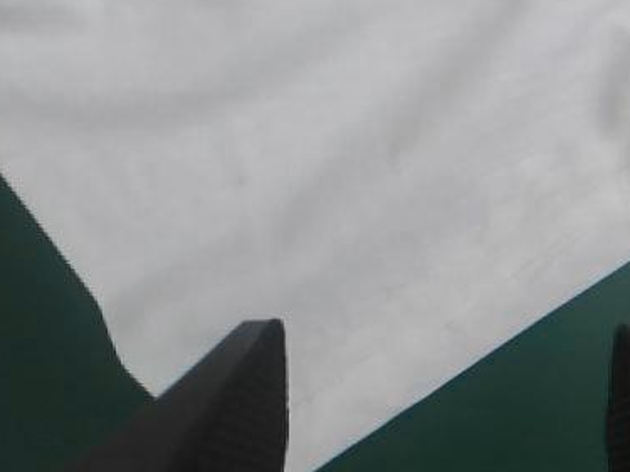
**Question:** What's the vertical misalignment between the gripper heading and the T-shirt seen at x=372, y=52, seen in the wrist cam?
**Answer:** 2.0 centimetres up.

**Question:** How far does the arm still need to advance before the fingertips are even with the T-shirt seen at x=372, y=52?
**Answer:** Approx. 12.9 centimetres.

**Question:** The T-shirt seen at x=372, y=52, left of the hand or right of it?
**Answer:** Left.

